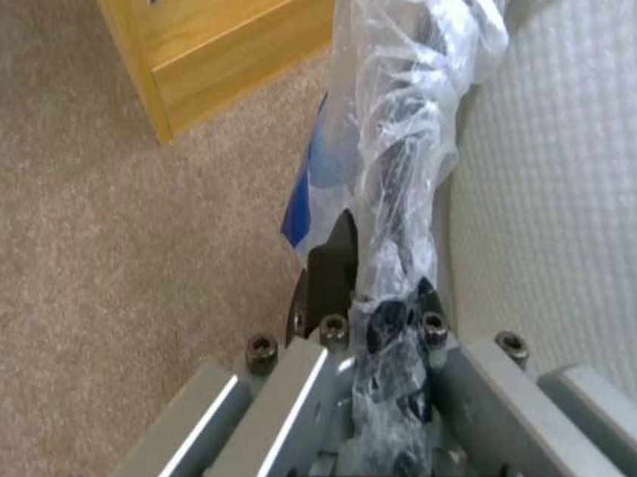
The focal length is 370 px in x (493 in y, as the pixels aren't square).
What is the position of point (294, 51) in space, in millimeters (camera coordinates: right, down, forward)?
(-32, -188, 491)

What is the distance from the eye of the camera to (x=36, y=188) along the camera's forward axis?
1.362 feet

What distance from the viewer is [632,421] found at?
70 millimetres

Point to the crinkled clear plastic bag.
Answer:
[408,121]

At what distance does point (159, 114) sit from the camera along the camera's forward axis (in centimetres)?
41.7

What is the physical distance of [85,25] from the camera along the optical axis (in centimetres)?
48.9

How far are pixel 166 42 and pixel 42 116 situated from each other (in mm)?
187

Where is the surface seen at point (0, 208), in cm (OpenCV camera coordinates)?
(-35.0, -2.5, 40.3)

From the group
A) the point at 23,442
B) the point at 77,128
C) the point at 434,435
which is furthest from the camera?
the point at 77,128

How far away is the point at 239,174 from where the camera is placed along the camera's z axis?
45.3 centimetres

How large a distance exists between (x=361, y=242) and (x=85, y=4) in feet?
1.837

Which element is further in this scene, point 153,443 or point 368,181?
point 368,181

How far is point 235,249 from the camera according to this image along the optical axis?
0.423 metres

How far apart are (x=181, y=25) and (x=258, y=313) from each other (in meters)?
0.248

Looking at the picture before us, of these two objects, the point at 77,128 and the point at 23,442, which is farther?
the point at 77,128

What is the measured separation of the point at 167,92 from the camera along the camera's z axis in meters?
0.403

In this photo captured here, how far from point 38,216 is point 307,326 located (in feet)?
1.404

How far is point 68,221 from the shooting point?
1.340 feet
